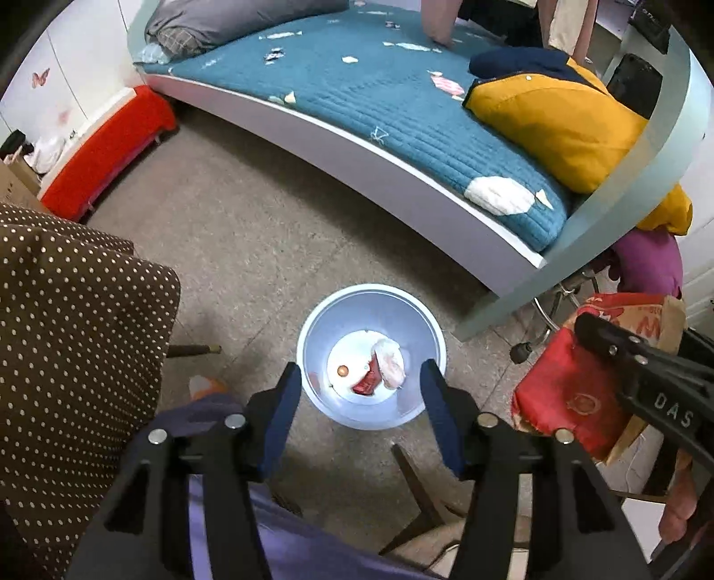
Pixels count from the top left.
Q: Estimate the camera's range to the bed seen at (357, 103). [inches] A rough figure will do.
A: roughly 16 in
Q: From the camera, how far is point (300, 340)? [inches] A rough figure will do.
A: roughly 17 in
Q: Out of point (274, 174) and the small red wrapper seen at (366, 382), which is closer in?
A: the small red wrapper seen at (366, 382)
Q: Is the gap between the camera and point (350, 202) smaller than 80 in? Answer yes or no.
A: yes
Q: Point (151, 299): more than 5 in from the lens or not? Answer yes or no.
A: yes
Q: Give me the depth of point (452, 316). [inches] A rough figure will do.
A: roughly 29 in
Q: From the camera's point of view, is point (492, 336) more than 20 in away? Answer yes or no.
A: yes
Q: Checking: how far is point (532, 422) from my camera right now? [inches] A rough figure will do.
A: roughly 4 in
